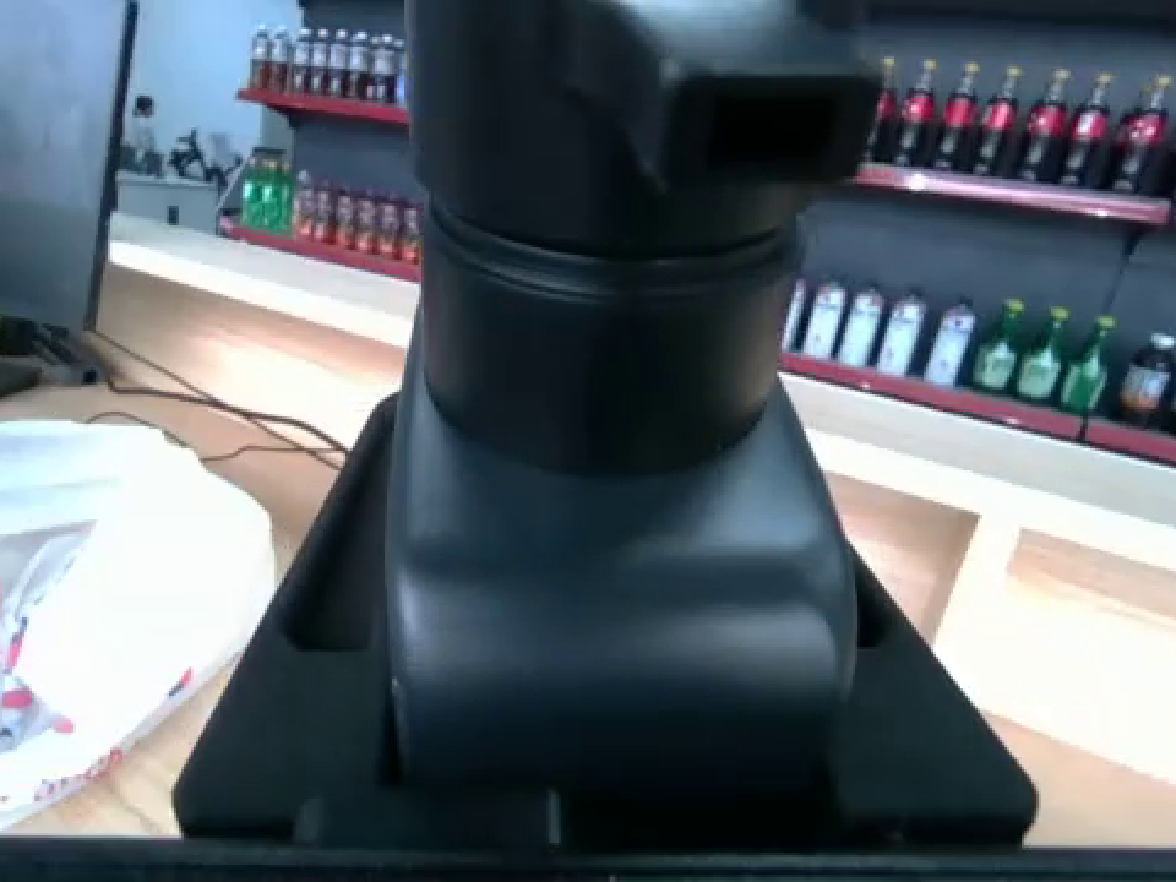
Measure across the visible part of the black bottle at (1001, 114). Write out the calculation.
Real span ≈ 20.9 cm
Edges: (989, 175), (1012, 67)
Span in the image = √((1012 − 989)² + (175 − 67)²) = 110 px
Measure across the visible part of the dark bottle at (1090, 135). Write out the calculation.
Real span ≈ 20.8 cm
Edges: (1081, 185), (1102, 74)
Span in the image = √((1102 − 1081)² + (185 − 74)²) = 113 px
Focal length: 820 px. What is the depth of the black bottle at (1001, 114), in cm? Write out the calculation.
Distance = focal length × real span / span in the image = 820 × 20.9 / 110 = 155.8 cm
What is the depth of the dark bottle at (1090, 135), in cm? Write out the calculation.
Distance = focal length × real span / span in the image = 820 × 20.8 / 113 = 150.9 cm
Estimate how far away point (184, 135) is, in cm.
392.2
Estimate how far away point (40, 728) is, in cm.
38.4
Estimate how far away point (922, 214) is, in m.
1.773
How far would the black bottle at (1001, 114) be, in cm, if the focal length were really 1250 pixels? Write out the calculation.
Distance = focal length × real span / span in the image = 1250 × 20.9 / 110 = 237.5 cm
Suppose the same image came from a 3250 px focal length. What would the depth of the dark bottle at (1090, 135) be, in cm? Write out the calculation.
Distance = focal length × real span / span in the image = 3250 × 20.8 / 113 = 598.2 cm
